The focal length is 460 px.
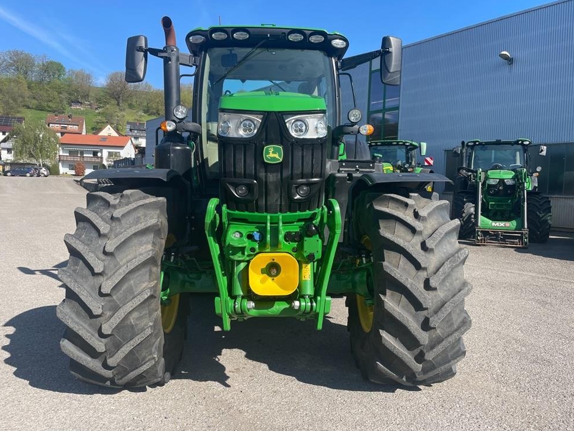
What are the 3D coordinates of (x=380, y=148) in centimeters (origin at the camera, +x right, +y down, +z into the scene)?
(309, -220, 1504)

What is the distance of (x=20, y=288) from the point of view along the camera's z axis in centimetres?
614

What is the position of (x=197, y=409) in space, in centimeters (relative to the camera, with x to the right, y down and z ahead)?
(-57, 124, 294)

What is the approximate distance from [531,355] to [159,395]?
3104 millimetres

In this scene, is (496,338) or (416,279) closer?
(416,279)

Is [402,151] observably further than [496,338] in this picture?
Yes

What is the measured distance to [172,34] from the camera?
15.1 feet

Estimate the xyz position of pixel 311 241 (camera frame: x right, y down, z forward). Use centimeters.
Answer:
(16, 17, 300)

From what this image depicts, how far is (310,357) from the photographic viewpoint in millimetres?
3789

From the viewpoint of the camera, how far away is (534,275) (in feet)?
24.7

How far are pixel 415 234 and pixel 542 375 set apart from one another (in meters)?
1.68

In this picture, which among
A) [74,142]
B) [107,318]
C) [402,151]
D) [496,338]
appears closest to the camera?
[107,318]

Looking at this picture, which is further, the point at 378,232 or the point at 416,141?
the point at 416,141

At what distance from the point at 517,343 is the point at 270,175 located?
2.98 metres

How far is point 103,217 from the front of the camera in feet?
9.75

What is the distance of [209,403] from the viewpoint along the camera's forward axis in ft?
9.92

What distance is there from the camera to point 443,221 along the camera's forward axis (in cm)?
318

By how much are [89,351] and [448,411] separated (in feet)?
7.51

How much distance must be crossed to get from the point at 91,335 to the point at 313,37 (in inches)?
108

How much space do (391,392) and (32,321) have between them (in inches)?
146

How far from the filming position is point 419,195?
3458mm

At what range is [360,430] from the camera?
2715 mm

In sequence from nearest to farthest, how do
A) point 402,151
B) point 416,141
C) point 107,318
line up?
point 107,318
point 402,151
point 416,141
